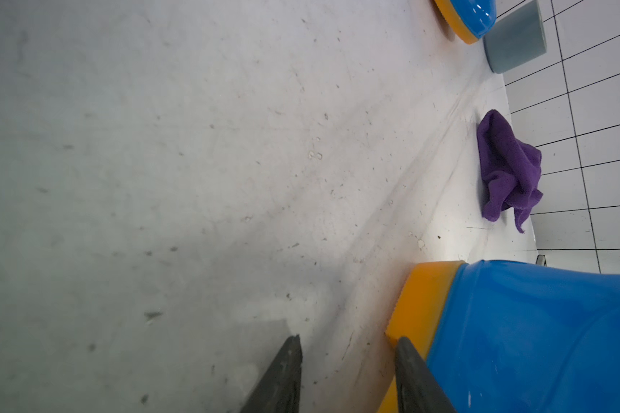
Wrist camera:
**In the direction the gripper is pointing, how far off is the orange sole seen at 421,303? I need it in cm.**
3.1

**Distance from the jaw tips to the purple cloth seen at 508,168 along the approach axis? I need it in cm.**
22.0

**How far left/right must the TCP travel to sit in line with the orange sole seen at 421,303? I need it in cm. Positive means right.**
4.5

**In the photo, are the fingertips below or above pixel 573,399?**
above

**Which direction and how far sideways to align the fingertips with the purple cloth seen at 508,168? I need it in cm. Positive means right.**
20.9

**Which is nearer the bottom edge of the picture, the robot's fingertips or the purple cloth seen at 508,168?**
the robot's fingertips

